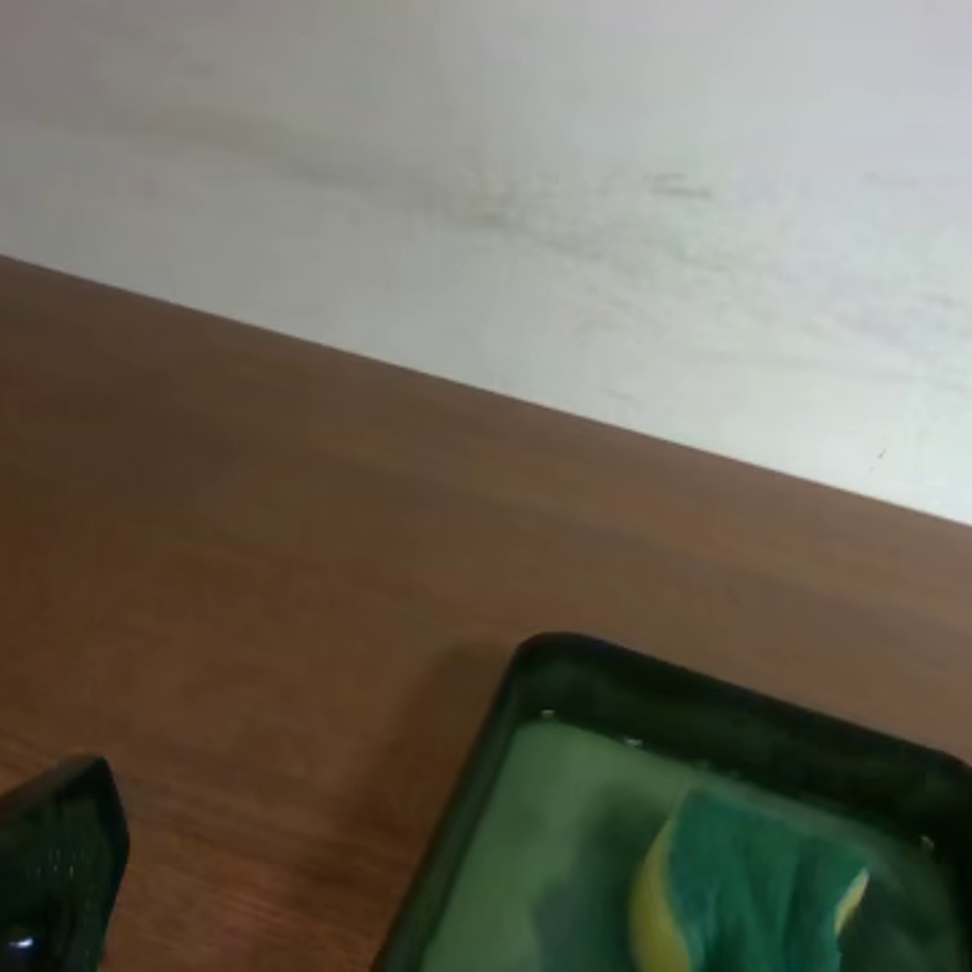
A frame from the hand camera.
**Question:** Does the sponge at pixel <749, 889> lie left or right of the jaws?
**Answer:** Compared with the jaws, the sponge at pixel <749, 889> is off to the right.

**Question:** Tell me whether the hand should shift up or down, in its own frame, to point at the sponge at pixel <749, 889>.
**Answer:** For pointing at the sponge at pixel <749, 889>, the required vertical shift in the end effector's frame is down.

